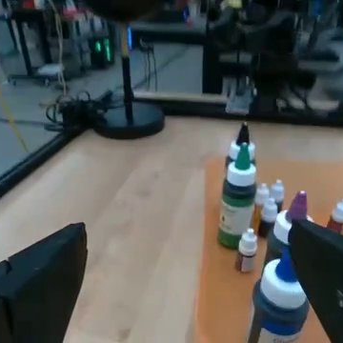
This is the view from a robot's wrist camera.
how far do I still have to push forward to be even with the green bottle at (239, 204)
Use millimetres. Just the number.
189
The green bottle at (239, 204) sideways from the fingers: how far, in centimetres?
right: 7.4
